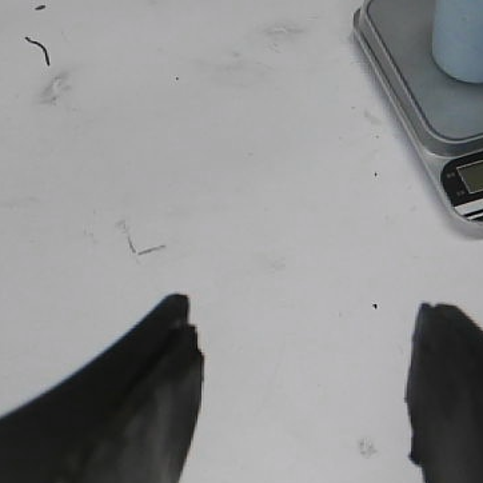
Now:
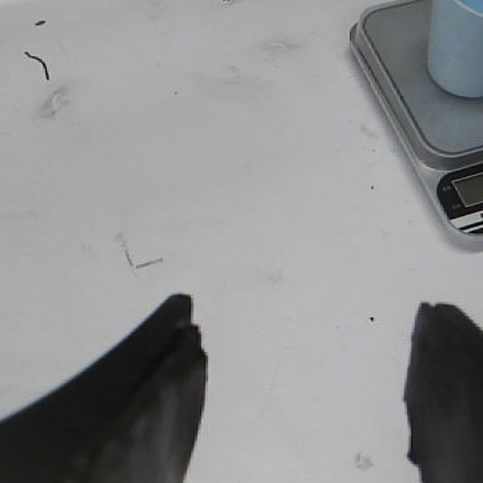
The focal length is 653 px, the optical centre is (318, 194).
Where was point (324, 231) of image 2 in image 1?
[327, 218]
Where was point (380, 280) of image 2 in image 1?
[384, 267]
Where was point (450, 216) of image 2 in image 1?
[454, 203]
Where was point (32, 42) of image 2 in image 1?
[32, 26]
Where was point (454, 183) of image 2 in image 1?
[458, 169]
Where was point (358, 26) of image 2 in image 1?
[361, 10]
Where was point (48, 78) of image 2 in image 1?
[49, 63]
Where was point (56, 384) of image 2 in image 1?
[59, 371]
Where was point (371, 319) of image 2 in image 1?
[374, 306]
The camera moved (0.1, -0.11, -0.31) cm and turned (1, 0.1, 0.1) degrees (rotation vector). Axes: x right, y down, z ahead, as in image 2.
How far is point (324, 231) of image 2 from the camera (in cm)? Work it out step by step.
In image 1: (327, 218)
Lens distortion: small
Corrected for the turn = (327, 218) rotated by (-1, -0.1, -0.1) degrees = (326, 229)
Shift in x = 326 - 324 = 2 px, too small to triangulate
Depth ~ 43.0 cm
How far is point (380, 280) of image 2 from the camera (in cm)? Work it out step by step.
In image 1: (384, 267)
Lens distortion: small
Corrected for the turn = (384, 267) rotated by (-1, -0.1, -0.1) degrees = (383, 278)
Shift in x = 383 - 380 = 3 px, too small to triangulate
Depth ~ 41.2 cm
